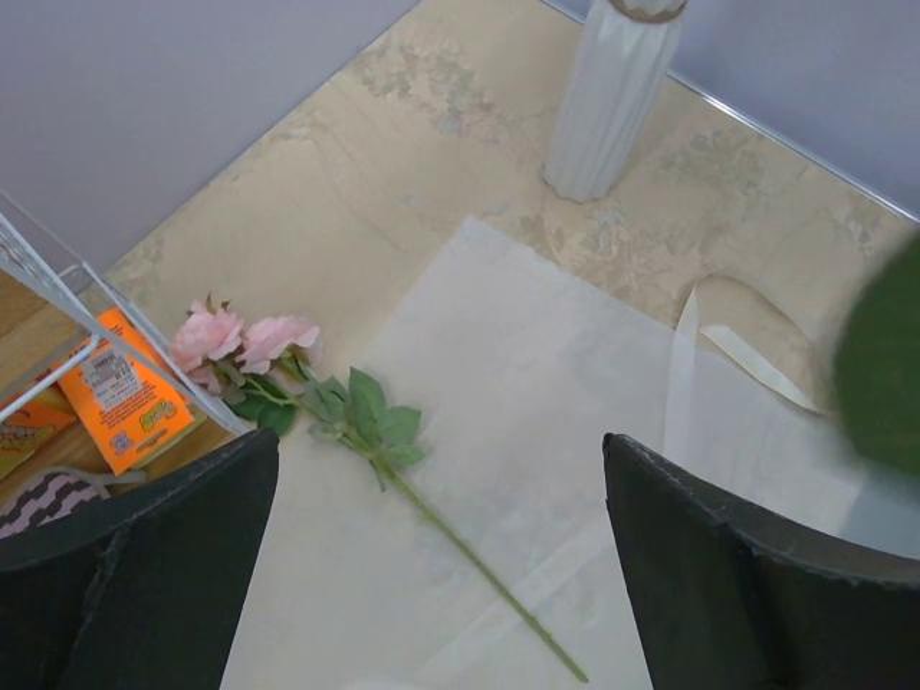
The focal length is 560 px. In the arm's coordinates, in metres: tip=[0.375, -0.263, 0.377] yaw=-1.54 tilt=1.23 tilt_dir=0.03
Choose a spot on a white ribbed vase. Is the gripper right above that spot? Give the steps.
White ribbed vase: pixel (624, 56)
Spot straight below the gripper: (448, 535)
Error right in the image ~ 0.135 m
Error up in the image ~ 0.342 m
Image right, in the arm's axes = (cos(yaw), sin(yaw)) = (cos(-1.54), sin(-1.54)) = (0.031, -1.000)
Image up, in the arm's axes = (-sin(yaw), cos(yaw)) = (1.000, 0.031)
Move = error right * image right + error up * image up = 0.135 * (0.031, -1.000) + 0.342 * (1.000, 0.031) = (0.346, -0.124) m
Goal = tip + move = (0.375, -0.263) + (0.346, -0.124) = (0.721, -0.387) m
Distance to move = sqrt(0.346**2 + (-0.124)**2) = 0.368 m
Lined up (within 0.02 m)? 0.368 >= 0.02, so no
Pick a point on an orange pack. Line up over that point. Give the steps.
Orange pack: pixel (132, 413)
Spot straight below the gripper: (448, 535)
Error right in the image ~ -0.252 m
Error up in the image ~ 0.087 m
Image right, in the arm's axes = (cos(yaw), sin(yaw)) = (cos(-1.54), sin(-1.54)) = (0.031, -1.000)
Image up, in the arm's axes = (-sin(yaw), cos(yaw)) = (1.000, 0.031)
Move = error right * image right + error up * image up = -0.252 * (0.031, -1.000) + 0.087 * (1.000, 0.031) = (0.079, 0.255) m
Goal = tip + move = (0.375, -0.263) + (0.079, 0.255) = (0.454, -0.008) m
Distance to move = sqrt(0.079**2 + 0.255**2) = 0.267 m
Lined up before the move (within 0.02 m)? 0.267 >= 0.02, so no
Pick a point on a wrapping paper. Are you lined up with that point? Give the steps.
Wrapping paper: pixel (522, 362)
Spot straight below the gripper: (448, 535)
Error right in the image ~ 0.070 m
Error up in the image ~ 0.160 m
Image right, in the arm's axes = (cos(yaw), sin(yaw)) = (cos(-1.54), sin(-1.54)) = (0.031, -1.000)
Image up, in the arm's axes = (-sin(yaw), cos(yaw)) = (1.000, 0.031)
Move = error right * image right + error up * image up = 0.070 * (0.031, -1.000) + 0.160 * (1.000, 0.031) = (0.162, -0.065) m
Goal = tip + move = (0.375, -0.263) + (0.162, -0.065) = (0.537, -0.328) m
Distance to move = sqrt(0.162**2 + (-0.065)**2) = 0.175 m
Lined up (within 0.02 m)? 0.175 >= 0.02, so no
